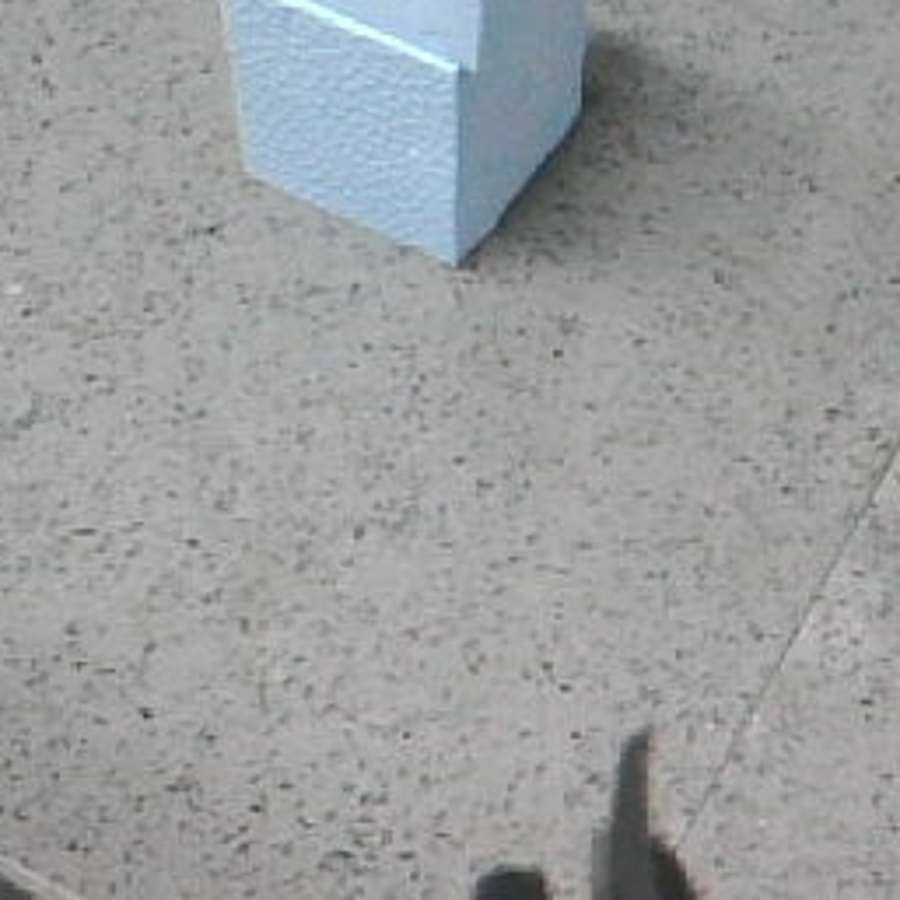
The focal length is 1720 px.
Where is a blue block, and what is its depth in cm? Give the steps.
Location: (404, 141)
Edge pixels: (239, 105), (572, 115)
Size in pixels = √((572 - 239)² + (115 - 105)²) = 333 px
Actual size ≈ 8.0 cm
Distance from the camera = focal length · actual size / size in pixels = 1720 · 8.0 / 333 = 41.3 cm
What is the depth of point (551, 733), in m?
0.335
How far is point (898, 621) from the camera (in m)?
0.354
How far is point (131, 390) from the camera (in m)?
0.378
